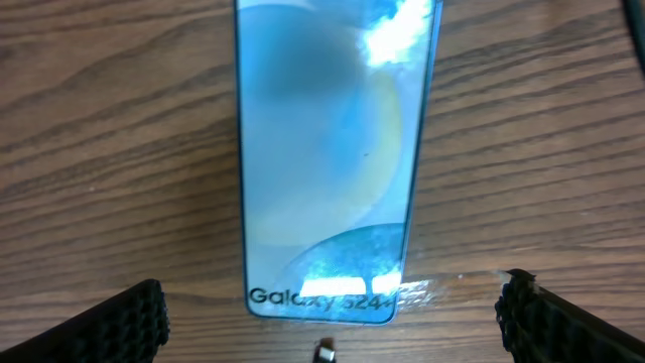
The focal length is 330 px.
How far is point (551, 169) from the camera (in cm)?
14.6
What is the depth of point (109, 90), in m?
0.138
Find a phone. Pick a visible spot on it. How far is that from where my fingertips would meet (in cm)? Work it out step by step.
Where the fingertips would meet: pixel (320, 298), depth ≈ 9.5 cm
Phone: pixel (337, 54), depth ≈ 12.4 cm
Forward = object depth − fingertip depth = 12.4 − 9.5 = 2.9 cm
Right of the fingertips ≈ 0.6 cm
Down from the fingertips ≈ -8.2 cm
Total distance = √(forward² + right² + down²) = √(2.9² + 0.6² + (-8.2)²) = 8.7 cm
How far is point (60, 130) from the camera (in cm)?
14.4
